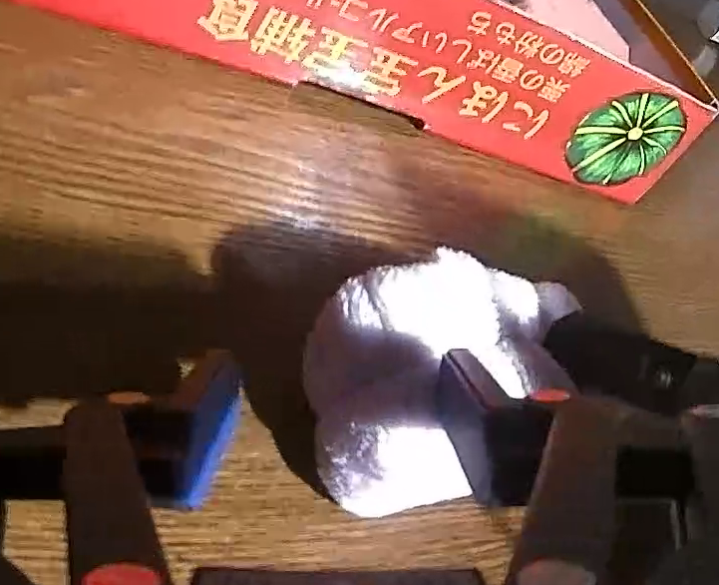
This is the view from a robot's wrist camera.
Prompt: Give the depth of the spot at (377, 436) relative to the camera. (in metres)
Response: Depth: 0.160 m.

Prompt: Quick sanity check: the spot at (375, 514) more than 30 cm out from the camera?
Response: No

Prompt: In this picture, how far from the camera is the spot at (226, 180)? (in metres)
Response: 0.241 m or so.

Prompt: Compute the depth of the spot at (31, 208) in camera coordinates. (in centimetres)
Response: It's 19.5 cm away.

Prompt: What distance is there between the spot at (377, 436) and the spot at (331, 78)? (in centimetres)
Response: ~17.4 cm

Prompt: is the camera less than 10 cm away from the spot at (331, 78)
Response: No

